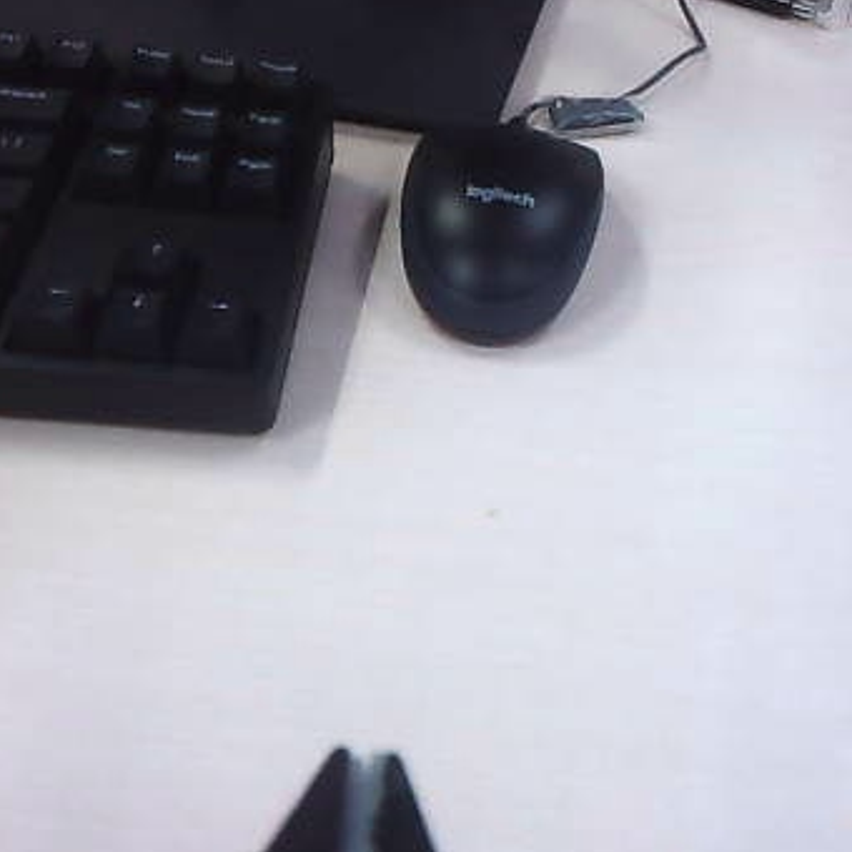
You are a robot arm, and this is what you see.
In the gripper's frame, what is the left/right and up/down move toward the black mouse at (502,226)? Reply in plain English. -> In gripper coordinates, pointing the fingers straight at the black mouse at (502,226) calls for a shift of 0.015 metres to the right and 0.057 metres down.
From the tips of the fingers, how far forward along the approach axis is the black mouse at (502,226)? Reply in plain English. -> Projected onto the approach axis, the distance from the fingertips to the black mouse at (502,226) comes to 0.231 metres.
